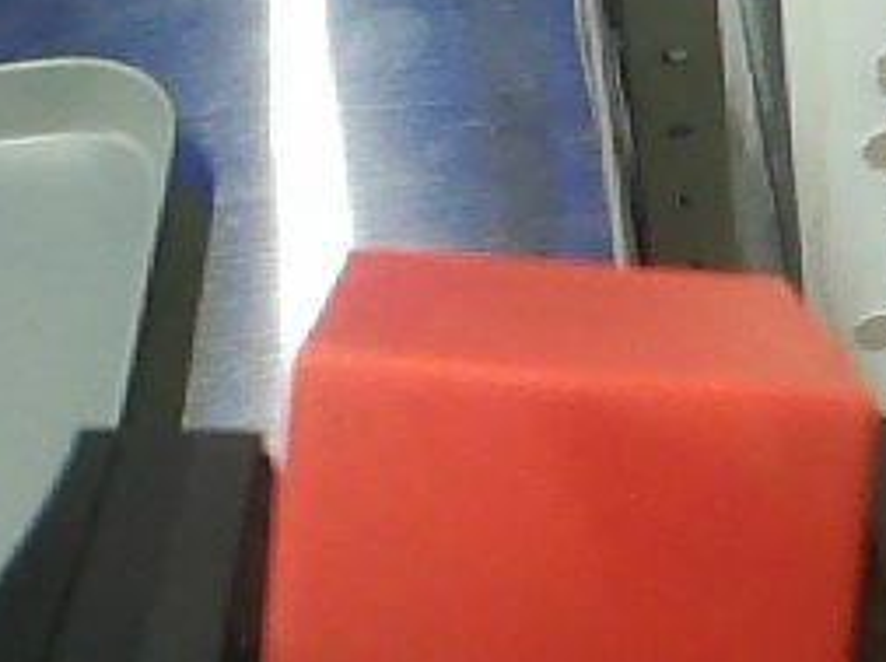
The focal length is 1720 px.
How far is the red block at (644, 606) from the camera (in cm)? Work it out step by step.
Real size ≈ 3.2 cm
Edges: (270, 576), (853, 624)
Size in pixels = sqrt((853 - 270)^2 + (624 - 576)^2) = 585 px
Depth = focal length * real size / size in pixels = 1720 * 3.2 / 585 = 9.4 cm
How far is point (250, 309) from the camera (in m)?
0.374
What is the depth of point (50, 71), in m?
0.414
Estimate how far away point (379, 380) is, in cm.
9.2
